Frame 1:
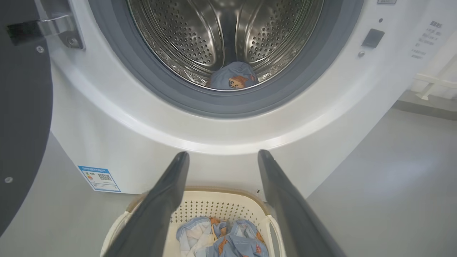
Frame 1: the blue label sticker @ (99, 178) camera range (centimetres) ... 38
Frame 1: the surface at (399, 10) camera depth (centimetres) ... 20
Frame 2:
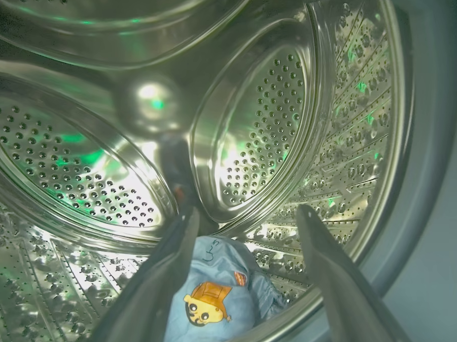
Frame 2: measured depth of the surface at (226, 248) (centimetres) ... 29
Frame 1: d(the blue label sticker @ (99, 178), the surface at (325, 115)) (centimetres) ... 49
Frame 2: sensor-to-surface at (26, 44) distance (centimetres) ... 29
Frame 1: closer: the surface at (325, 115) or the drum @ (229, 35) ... surface at (325, 115)
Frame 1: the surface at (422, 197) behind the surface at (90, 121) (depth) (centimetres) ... 32
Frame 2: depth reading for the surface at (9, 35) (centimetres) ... 28
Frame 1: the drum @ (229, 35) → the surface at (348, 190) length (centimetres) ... 64
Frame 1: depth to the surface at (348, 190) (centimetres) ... 58
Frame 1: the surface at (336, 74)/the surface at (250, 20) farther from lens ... surface at (250, 20)
